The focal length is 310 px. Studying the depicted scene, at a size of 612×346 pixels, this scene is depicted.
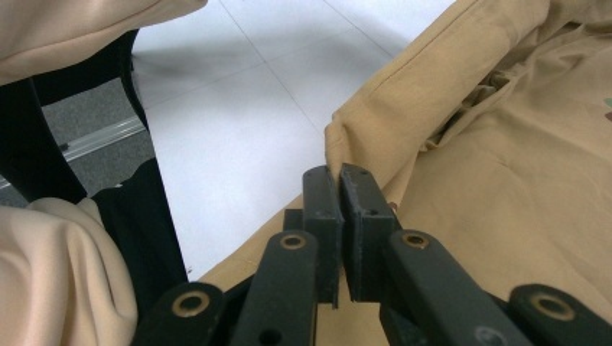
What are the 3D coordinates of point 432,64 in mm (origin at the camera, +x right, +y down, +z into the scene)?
(57, -49, 139)

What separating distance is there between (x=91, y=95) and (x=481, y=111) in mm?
1478

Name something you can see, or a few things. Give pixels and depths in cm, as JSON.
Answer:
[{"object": "tan garment", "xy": [462, 136], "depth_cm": 19.8}]

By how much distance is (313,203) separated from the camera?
0.086 metres

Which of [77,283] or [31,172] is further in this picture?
[31,172]

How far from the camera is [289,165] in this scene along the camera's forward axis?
8.13 inches

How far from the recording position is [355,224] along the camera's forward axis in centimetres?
7.8

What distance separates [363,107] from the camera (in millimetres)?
135

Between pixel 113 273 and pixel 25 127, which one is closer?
pixel 113 273

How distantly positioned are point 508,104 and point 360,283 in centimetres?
19.0

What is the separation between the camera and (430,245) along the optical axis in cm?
6.9

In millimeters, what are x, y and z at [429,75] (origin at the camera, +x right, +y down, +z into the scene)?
(55, -43, 138)

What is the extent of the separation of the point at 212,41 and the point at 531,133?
27.3 cm

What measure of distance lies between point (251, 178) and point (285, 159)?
0.083 ft

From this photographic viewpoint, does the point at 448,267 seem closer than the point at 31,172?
Yes

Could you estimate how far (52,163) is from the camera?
1.254ft

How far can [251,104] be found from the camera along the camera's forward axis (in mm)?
243

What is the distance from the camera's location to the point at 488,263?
0.153 metres
